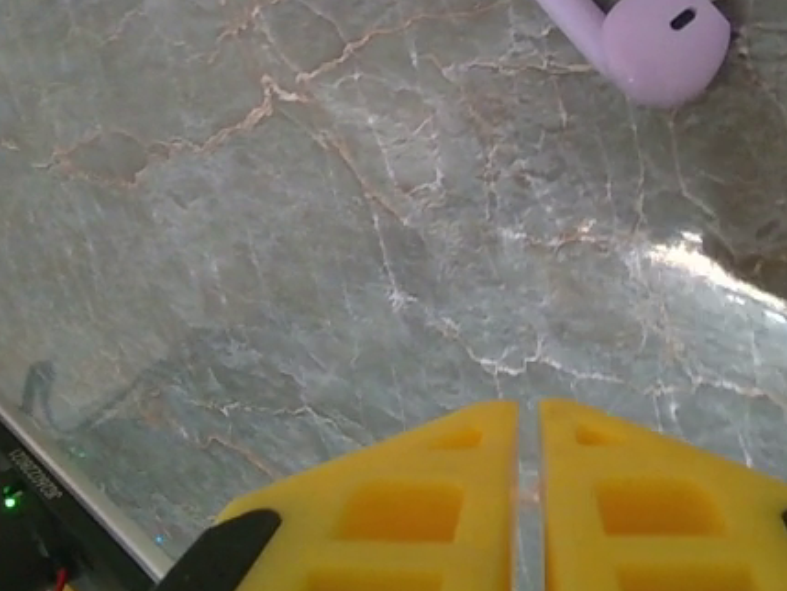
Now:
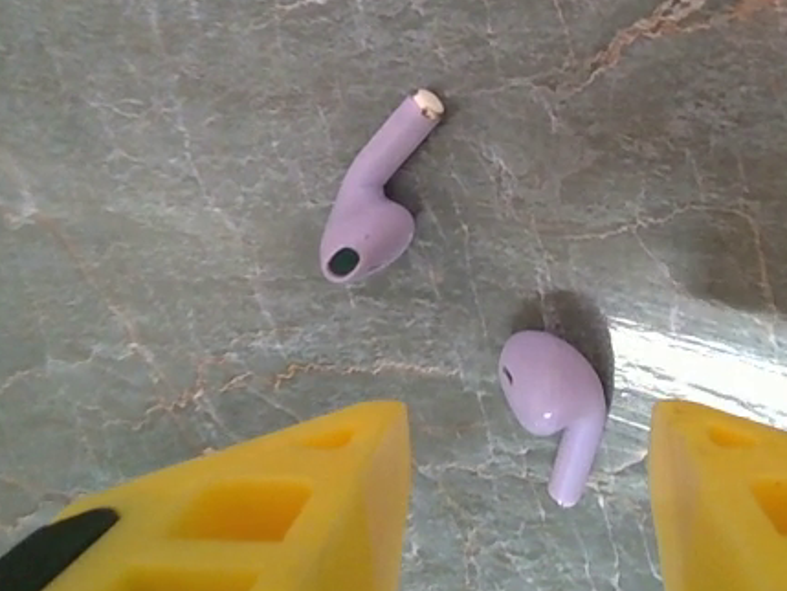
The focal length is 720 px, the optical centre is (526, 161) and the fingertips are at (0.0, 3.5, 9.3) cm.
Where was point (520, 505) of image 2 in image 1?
[540, 108]
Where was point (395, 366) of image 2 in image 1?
out of view
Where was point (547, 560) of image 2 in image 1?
[567, 181]
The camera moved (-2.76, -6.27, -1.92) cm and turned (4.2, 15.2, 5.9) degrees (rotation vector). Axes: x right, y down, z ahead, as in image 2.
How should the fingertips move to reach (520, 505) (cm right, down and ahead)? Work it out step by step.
Match in image 1: (540, 108)
Lens distortion: small
With the camera's turn undone = (540, 108) rotated by (-4.2, -15.2, -5.9) degrees = (343, 169)
Disparity in y = 169 - 505 = -336 px
Pixels from centre = 169 - 161 = 8 px
Depth = (focal length * move down - pixels from centre * move ahead) / disparity = (720 * (-6.27) - 8 * (-1.92)) / (-336) = (-4514.4 - (-15.36)) / (-336) = -4499.04 / (-336) = 13.4 cm
Right of the camera = (x - centre x) * depth / focal length = (520 - 526) * 13.4 / 720 = -0.1 cm
Down from the camera = (y - centre y) * depth / focal length = (505 - 161) * 13.4 / 720 = 6.4 cm
From the fingertips = (right, down, depth) - fingertips = (-0.1, 6.4, 13.4) - (0.0, 3.5, 9.3) = (-0.1, 2.9, 4.1) cm
Is that point where the fingertips would close? no
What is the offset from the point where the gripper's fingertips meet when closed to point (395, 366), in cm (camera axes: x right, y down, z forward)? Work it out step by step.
Match in image 1: out of view, so can't triangulate
Depth by eye ≈ 13.2 cm
Right of the camera = (x - centre x) * depth / focal length = (395 - 526) * 13.2 / 720 = -2.4 cm
Down from the camera = (y - centre y) * depth / focal length = (366 - 161) * 13.2 / 720 = 3.8 cm
From the fingertips = (right, down, depth) - fingertips = (-2.4, 3.8, 13.2) - (0.0, 3.5, 9.3) = (-2.4, 0.3, 3.9) cm
Is that point where the fingertips would close? no
